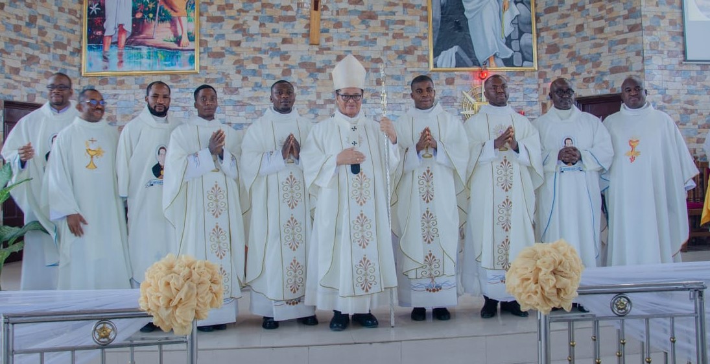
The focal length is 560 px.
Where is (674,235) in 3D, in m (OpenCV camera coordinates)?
(2.81, 0.47, 4.93)

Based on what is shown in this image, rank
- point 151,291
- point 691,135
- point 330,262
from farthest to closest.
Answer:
point 691,135 → point 330,262 → point 151,291

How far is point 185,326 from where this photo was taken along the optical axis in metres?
2.33

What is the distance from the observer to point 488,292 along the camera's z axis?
4.60 meters

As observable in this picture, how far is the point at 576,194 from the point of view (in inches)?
187

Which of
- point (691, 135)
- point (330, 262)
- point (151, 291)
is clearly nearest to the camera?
point (151, 291)

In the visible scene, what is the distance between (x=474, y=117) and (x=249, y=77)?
588 centimetres

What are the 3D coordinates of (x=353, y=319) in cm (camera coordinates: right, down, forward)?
(-1, 111, 450)

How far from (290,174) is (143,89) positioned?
251 inches

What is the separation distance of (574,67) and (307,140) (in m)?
7.17

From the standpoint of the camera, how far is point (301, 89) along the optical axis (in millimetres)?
9930

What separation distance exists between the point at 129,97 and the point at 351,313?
7.28 m

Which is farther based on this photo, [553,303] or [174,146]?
[174,146]

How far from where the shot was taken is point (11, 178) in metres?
4.51

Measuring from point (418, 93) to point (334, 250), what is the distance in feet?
4.93

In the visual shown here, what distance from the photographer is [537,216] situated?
4953 millimetres

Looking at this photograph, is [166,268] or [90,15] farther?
[90,15]

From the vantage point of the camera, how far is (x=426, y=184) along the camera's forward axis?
4609mm

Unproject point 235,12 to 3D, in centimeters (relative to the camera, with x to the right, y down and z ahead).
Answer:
(-214, -302, 998)

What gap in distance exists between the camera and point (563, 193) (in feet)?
15.7

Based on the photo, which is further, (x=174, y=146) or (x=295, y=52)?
(x=295, y=52)

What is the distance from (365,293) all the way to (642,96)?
10.0ft

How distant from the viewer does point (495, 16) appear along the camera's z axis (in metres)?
10.2
